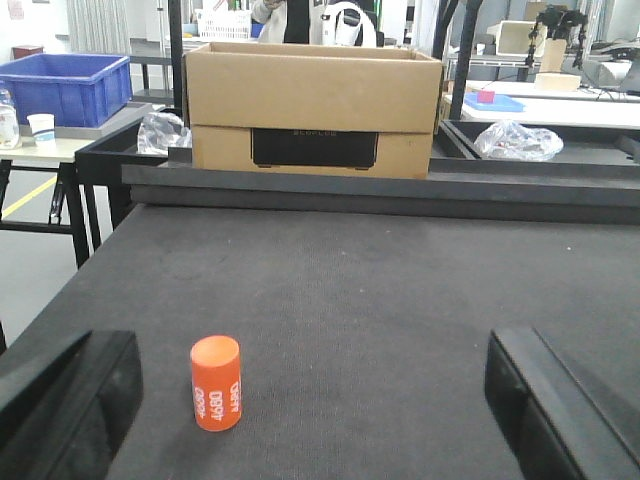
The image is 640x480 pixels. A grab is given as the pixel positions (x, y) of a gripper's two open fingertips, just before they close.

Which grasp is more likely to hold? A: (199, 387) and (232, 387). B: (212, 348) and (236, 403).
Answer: B

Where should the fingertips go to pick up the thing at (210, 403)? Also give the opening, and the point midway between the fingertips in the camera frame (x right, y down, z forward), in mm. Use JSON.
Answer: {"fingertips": [[181, 380], [251, 372]], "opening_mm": 66, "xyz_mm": [-90, 151, 481]}

